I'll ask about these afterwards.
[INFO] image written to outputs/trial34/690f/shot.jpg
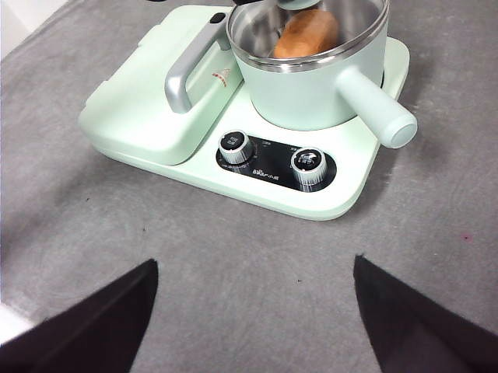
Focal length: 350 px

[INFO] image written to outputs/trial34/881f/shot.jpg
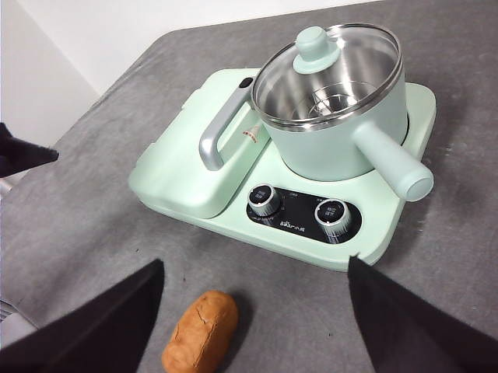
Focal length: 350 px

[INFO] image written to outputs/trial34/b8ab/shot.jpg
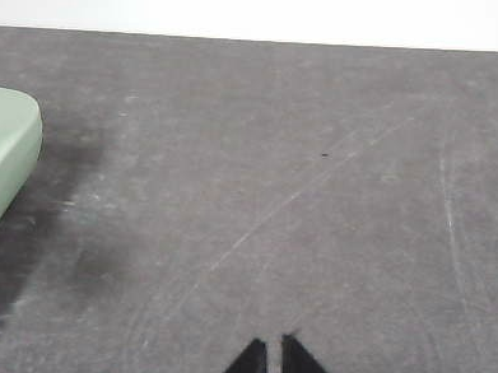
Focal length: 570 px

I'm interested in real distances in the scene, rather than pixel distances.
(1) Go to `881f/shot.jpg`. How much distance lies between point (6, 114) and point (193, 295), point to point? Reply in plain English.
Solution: Around 1.213 meters.
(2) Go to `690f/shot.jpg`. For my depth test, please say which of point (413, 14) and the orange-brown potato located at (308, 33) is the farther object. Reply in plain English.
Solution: Point (413, 14), it's more distant.
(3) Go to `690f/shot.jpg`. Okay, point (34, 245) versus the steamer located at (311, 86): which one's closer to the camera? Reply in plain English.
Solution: The steamer located at (311, 86) is nearer the lens.
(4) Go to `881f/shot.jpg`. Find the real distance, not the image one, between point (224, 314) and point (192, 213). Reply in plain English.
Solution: About 0.128 meters, straight-line.
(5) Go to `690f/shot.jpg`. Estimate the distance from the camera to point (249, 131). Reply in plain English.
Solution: The depth is 0.397 meters.
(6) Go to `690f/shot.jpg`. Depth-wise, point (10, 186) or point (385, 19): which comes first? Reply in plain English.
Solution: Point (385, 19) is the nearer one.
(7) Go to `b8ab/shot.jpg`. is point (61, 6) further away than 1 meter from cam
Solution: nope
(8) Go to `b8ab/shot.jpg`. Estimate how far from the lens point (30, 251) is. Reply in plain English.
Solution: About 0.330 meters.
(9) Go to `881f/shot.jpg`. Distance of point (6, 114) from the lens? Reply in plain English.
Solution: Maybe 1.247 meters.
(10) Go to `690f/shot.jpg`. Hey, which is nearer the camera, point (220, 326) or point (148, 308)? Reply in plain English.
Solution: That's point (148, 308).
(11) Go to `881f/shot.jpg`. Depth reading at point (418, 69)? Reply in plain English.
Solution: I'd say 0.520 meters.
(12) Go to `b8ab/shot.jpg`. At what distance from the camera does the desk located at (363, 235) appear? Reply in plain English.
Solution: It's roughly 0.356 meters from the lens.
